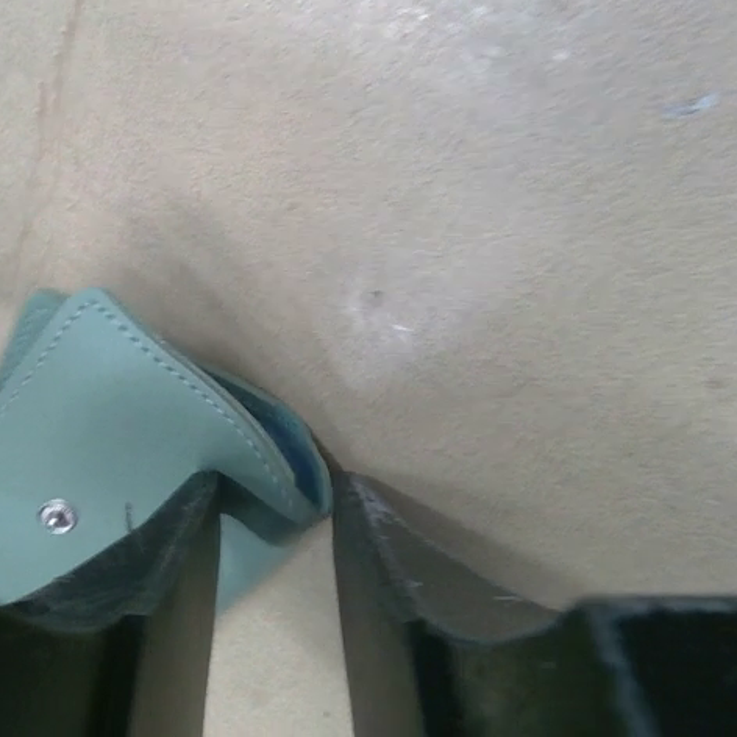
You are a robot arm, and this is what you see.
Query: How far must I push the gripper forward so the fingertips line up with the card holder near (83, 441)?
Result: 0.6 centimeters
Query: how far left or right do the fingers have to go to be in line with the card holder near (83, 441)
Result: left 4.2 centimeters
